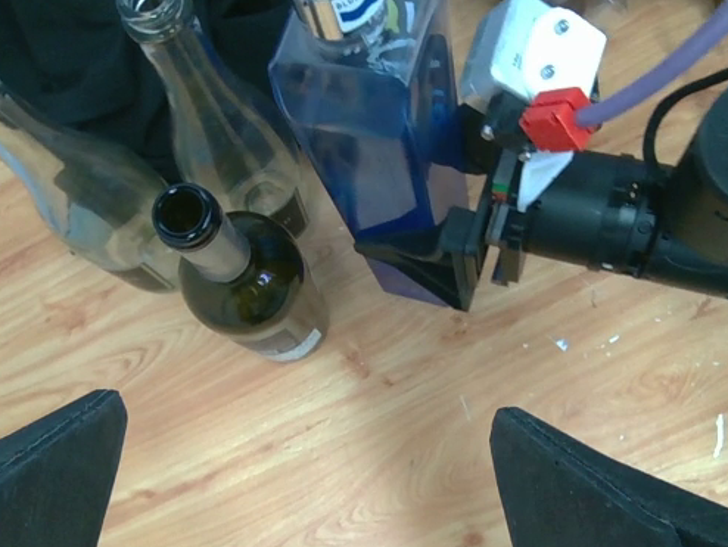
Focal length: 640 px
<question>If this photo were rotated 90 degrees counterclockwise, would the dark bottle at (245, 270) end up above or below the blue square-sided wine bottle at (376, 130)?</question>
<answer>below</answer>
<question>Would the dark bottle at (245, 270) have a smaller row number than the blue square-sided wine bottle at (376, 130) in an image array where row 0 is the top?</question>
<answer>no</answer>
<question>If you're looking at the blue square-sided wine bottle at (376, 130) in the image and want to look at the dark bottle at (245, 270) next, which way do you shift your gaze, right or left?</question>
<answer>left</answer>
